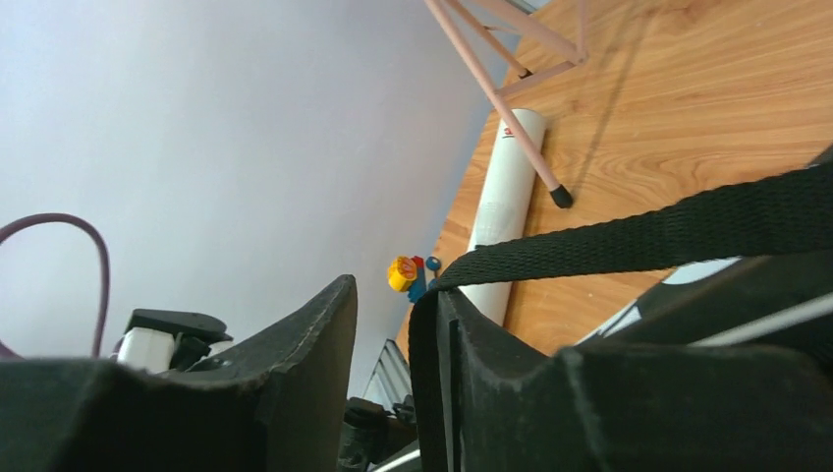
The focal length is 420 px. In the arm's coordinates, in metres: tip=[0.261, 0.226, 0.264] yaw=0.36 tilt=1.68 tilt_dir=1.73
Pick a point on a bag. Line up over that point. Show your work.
Bag: at (690, 390)
Where the gripper would land: (824, 451)
Offset right in the picture ≈ 0.079 m (measured in the arm's xy plane; from this camera angle, the point appears left of the landing spot)
Offset up in the picture ≈ -0.090 m (measured in the arm's xy plane; from this camera angle, the point appears above the landing spot)
Picture right, in the arm's axes = (cos(yaw), sin(yaw)) = (cos(0.36), sin(0.36)) = (0.936, 0.352)
Picture up, in the arm's axes = (-sin(yaw), cos(yaw)) = (-0.352, 0.936)
Move = offset right × picture right + offset up × picture up = 0.079 × (0.936, 0.352) + (-0.090) × (-0.352, 0.936) = (0.106, -0.056) m
Goal = tip + move = (0.261, 0.226) + (0.106, -0.056) = (0.367, 0.170) m
Length of the move = √(0.106² + (-0.056)²) = 0.120 m
Already lined up (within 0.02 m)? 0.120 ≥ 0.02, so no
